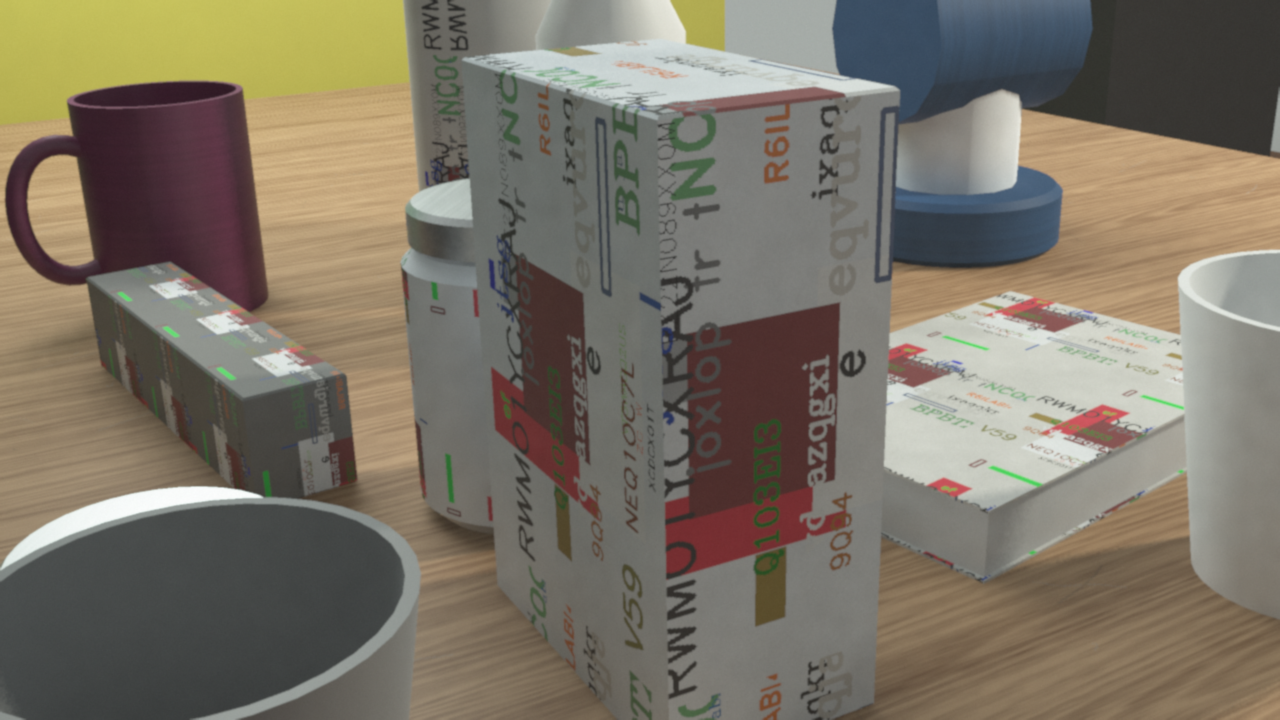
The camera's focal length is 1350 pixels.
Depth check: which is nearer the camera, the mug at (155,186) or the box at (225,382)? Reply in plain English.
the box

What's the range from the camera to the book at (1024,428)? Reply in plain English.
It's 18.3 inches away.

Of the spot at pixel (907,49) and the spot at pixel (5,478), which lies nearer to the camera? Reply in plain English.
The closer one is the spot at pixel (5,478).

Which one is less deep in the scene, the spot at pixel (799,476) or the spot at pixel (1070,87)? Reply in plain English.
That would be the spot at pixel (799,476).

What's the z-distance of the spot at pixel (361,279) from the camera? Reply in plain English.
It's 28.9 inches away.

